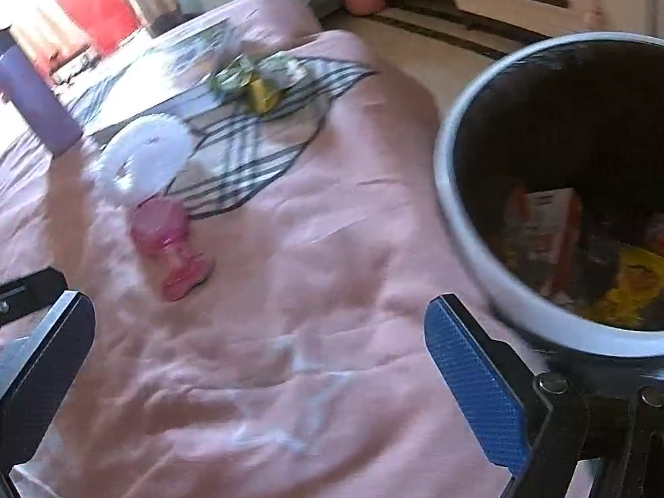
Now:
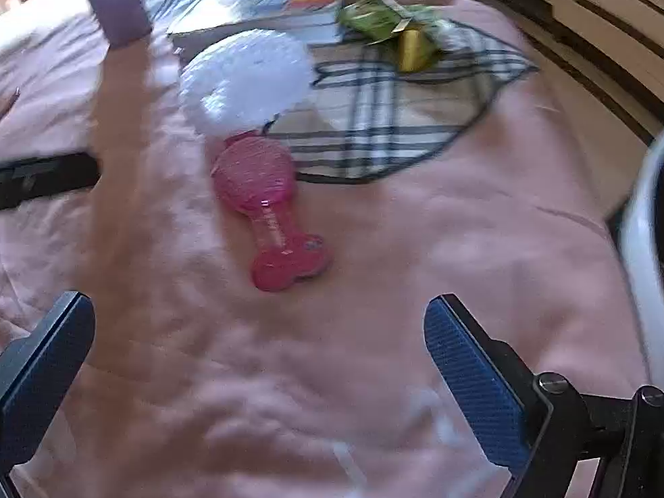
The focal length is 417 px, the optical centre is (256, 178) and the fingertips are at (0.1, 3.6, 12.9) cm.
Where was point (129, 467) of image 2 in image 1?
[98, 447]
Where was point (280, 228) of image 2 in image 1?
[178, 255]
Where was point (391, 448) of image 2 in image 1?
[266, 384]
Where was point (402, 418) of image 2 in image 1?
[267, 360]
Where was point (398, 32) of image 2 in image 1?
[244, 87]
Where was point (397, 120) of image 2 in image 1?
[258, 154]
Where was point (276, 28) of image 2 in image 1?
[159, 111]
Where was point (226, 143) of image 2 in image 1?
[137, 208]
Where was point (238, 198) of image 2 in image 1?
[148, 244]
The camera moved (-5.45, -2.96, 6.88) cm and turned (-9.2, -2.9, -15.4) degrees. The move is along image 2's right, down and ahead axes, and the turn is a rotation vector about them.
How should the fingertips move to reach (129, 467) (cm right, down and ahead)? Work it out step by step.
Match in image 1: (98, 447)
Lens distortion: significant, but it mostly cancels in the depth
Corrected for the turn = (98, 447) rotated by (9.2, 2.9, 15.4) degrees = (81, 314)
Disparity in y = 314 − 467 = -153 px
Pixels from centre = 314 − 178 = 136 px
Depth = (focal length × move down − pixels from centre × move ahead) / disparity = (417 × (-2.96) − 136 × 6.88) / (-153) = (-1234.32 − 935.68) / (-153) = -2170 / (-153) = 14.2 cm
Right of the camera ≈ -5.5 cm
Down from the camera ≈ 12.5 cm
From the fingertips = (right, down, depth) − fingertips = (-5.5, 12.5, 14.2) − (0.1, 3.6, 12.9) = (-5.6, 8.9, 1.3) cm
Between the fingers? no
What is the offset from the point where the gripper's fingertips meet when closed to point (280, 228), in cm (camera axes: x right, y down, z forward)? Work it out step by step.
Match in image 1: (178, 255)
Lens distortion: small
Corrected for the turn = (178, 255) rotated by (9.2, 2.9, 15.4) degrees = (192, 168)
Disparity in x = 192 − 280 = -88 px
Pixels from centre = 192 − 256 = -64 px
Depth = (focal length × move right − pixels from centre × move ahead) / disparity = (417 × (-5.45) − (-64) × 6.88) / (-88) = (-2272.65 − (-440.32)) / (-88) = -1832.33 / (-88) = 20.8 cm
Right of the camera = (x − centre x) × depth / focal length = (280 − 256) × 20.8 / 417 = 1.2 cm
Down from the camera = (y − centre y) × depth / focal length = (228 − 178) × 20.8 / 417 = 2.5 cm
From the fingertips = (right, down, depth) − fingertips = (1.2, 2.5, 20.8) − (0.1, 3.6, 12.9) = (1.1, -1.1, 7.9) cm
Between the fingers? no
